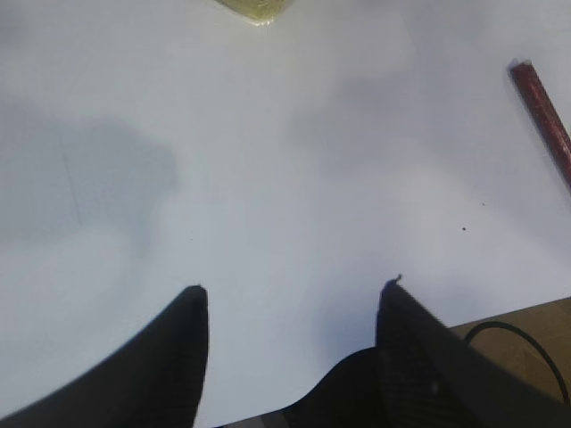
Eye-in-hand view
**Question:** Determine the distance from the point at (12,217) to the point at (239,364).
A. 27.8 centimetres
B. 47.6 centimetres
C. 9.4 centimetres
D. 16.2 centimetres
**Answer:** D

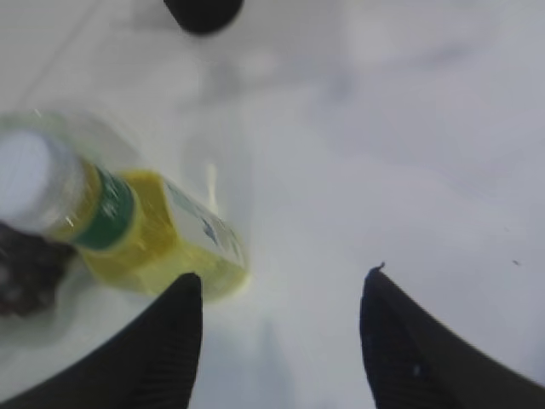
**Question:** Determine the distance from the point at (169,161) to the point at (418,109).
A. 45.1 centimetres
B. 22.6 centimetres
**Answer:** B

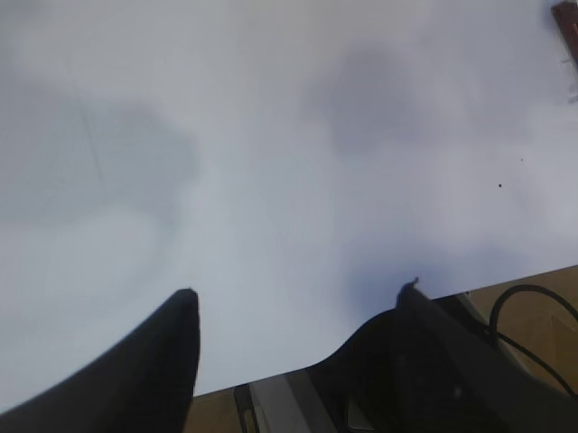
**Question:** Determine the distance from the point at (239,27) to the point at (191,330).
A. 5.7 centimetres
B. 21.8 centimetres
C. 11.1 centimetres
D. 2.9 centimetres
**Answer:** B

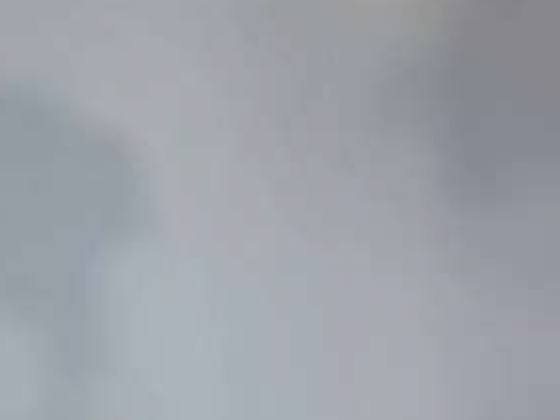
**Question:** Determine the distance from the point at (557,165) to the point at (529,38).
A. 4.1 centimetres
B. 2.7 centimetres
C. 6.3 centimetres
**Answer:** A

